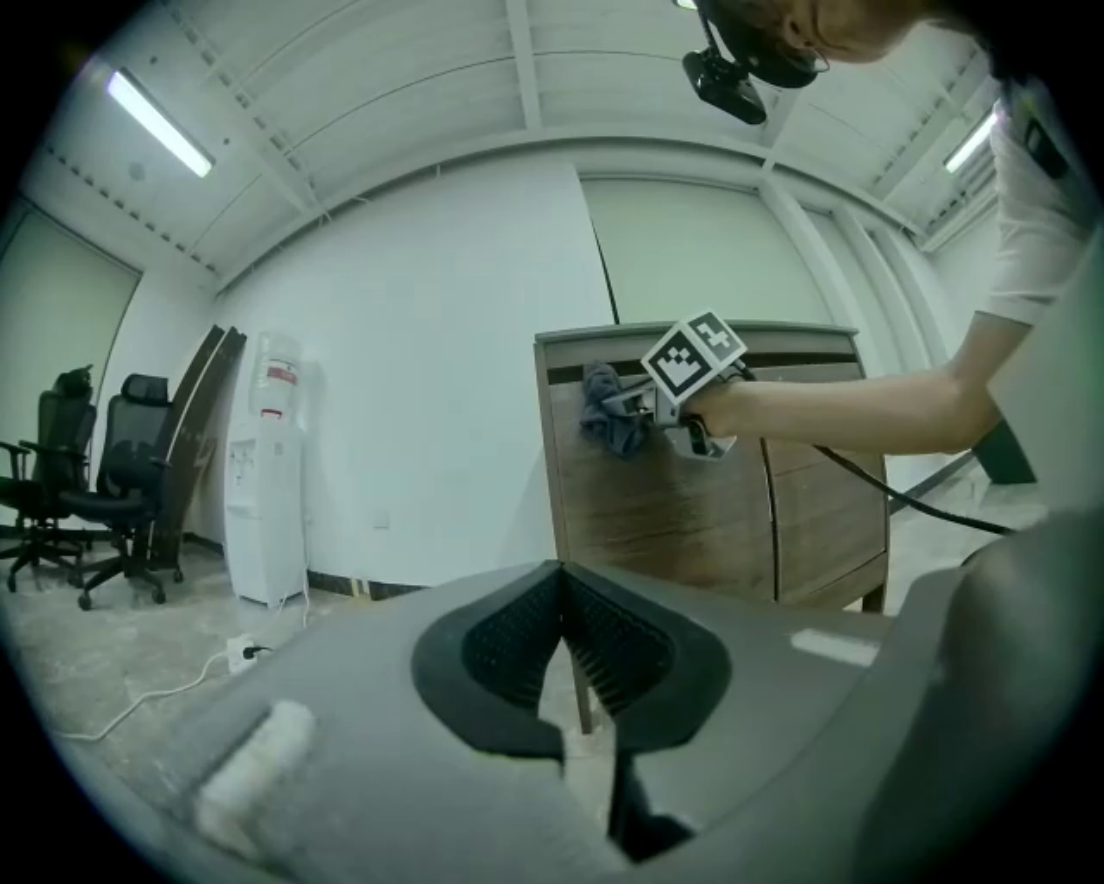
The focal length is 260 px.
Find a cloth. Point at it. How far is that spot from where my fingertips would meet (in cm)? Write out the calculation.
Where the fingertips would meet: pixel (573, 556), depth ≈ 11.0 cm
Cloth: pixel (623, 430), depth ≈ 36.6 cm
Ahead = object depth - fingertip depth = 36.6 - 11.0 = 25.6 cm
Right of the fingertips ≈ 9.0 cm
Down from the fingertips ≈ -6.2 cm
Straight-line distance = √(ahead² + right² + down²) = √(25.6² + 9.0² + (-6.2)²) = 27.8 cm
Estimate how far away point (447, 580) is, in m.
0.887
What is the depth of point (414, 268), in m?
1.105
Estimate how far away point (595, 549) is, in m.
0.374
